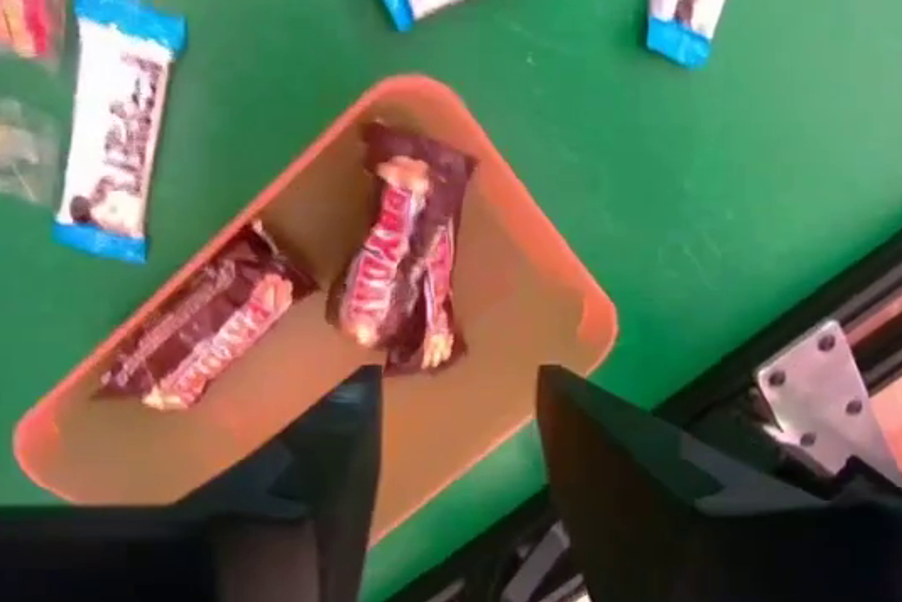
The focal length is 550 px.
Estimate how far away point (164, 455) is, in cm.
22.5
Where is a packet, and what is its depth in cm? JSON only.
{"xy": [681, 48], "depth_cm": 22.7}
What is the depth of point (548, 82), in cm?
22.8
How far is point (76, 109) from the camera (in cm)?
19.6
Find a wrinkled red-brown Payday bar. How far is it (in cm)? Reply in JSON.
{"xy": [230, 303], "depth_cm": 21.0}
